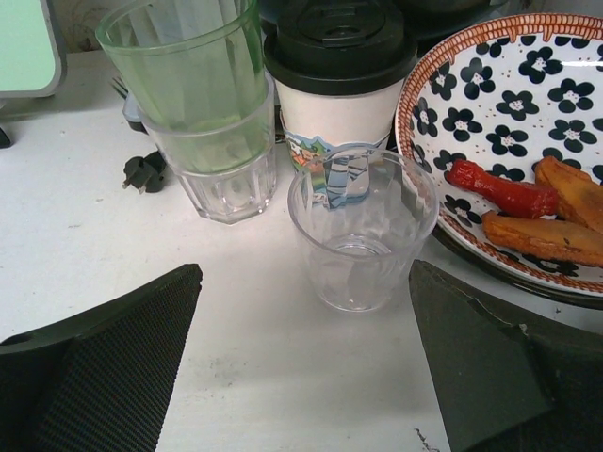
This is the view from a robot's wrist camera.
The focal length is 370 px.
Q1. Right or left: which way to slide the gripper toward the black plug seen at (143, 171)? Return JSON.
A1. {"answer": "left"}

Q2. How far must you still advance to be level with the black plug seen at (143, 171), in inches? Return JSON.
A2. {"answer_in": 5.2}

